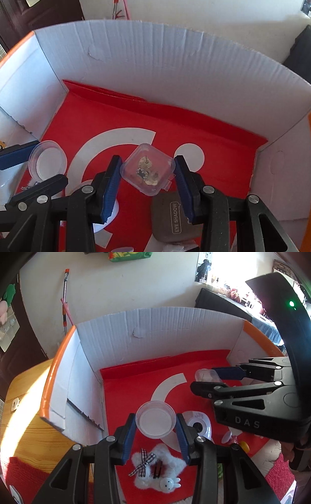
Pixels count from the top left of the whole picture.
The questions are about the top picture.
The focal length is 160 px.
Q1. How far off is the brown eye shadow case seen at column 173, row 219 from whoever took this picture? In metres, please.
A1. Around 0.119 metres.

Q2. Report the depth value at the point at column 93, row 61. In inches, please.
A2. The camera is 4.8 inches from the point at column 93, row 61.

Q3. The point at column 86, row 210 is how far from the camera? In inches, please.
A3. The point at column 86, row 210 sits about 2.3 inches away.

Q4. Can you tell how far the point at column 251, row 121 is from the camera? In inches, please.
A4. Depth: 4.7 inches.

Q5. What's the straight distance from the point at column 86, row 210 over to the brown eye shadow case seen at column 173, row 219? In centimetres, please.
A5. Around 8.7 centimetres.

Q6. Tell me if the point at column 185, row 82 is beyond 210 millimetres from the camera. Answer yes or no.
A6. No.

